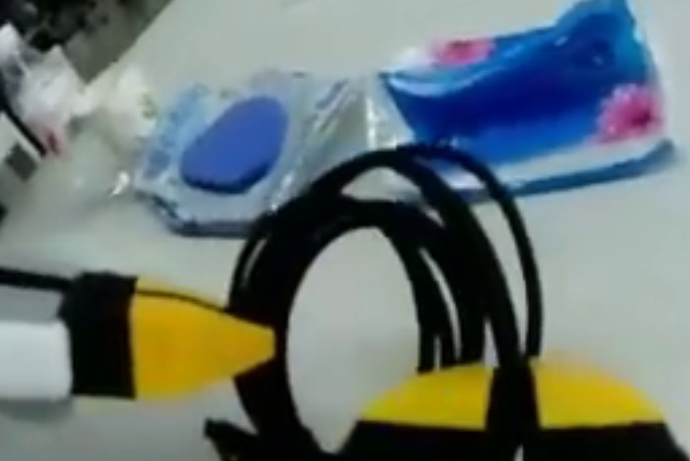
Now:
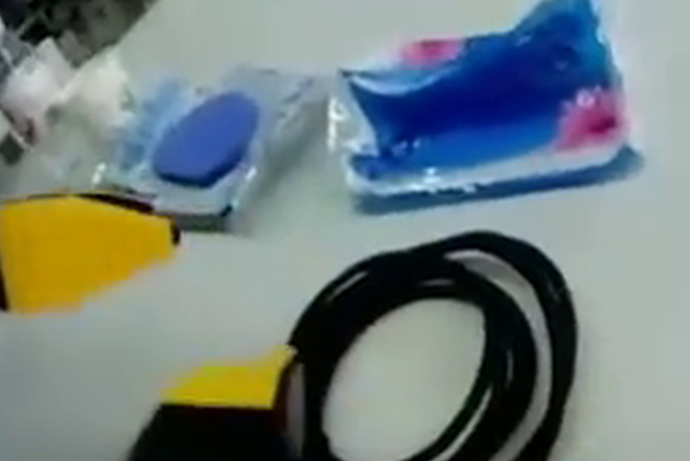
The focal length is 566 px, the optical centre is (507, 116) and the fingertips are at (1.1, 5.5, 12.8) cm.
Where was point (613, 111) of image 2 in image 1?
[650, 106]
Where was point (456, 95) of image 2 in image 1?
[496, 94]
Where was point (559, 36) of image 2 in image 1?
[597, 34]
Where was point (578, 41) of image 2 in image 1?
[615, 39]
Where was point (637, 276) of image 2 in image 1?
[681, 266]
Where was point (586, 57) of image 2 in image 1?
[622, 54]
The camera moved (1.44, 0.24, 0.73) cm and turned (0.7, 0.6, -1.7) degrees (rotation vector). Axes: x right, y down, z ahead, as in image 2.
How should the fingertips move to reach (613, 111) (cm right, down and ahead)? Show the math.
Match in image 1: (650, 106)
Lens distortion: too large to triangulate
Estimated depth ≈ 22.7 cm
Right of the camera = (x - centre x) * depth / focal length = (613 - 507) * 22.7 / 566 = 4.3 cm
Down from the camera = (y - centre y) * depth / focal length = (111 - 116) * 22.7 / 566 = -0.2 cm
From the fingertips = (right, down, depth) - fingertips = (4.3, -0.2, 22.7) - (1.1, 5.5, 12.8) = (3.2, -5.7, 9.9) cm
Between the fingers? no
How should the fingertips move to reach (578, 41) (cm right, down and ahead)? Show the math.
Match in image 1: (615, 39)
Lens distortion: small
Without the rotation = (615, 39) rotated by (-0.7, -0.6, 1.7) degrees = (611, 49)
Disparity in x = 611 - 578 = 33 px
Pixels from centre = 611 - 507 = 104 px
Depth = (focal length * move right - pixels from centre * move ahead) / disparity = (566 * 1.44 - 104 * 0.73) / 33 = (815.04 - 75.92) / 33 = 739.12 / 33 = 22.4 cm
Right of the camera = (x - centre x) * depth / focal length = (578 - 507) * 22.4 / 566 = 2.8 cm
Down from the camera = (y - centre y) * depth / focal length = (41 - 116) * 22.4 / 566 = -3.0 cm
From the fingertips = (right, down, depth) - fingertips = (2.8, -3.0, 22.4) - (1.1, 5.5, 12.8) = (1.7, -8.5, 9.6) cm
Between the fingers? no
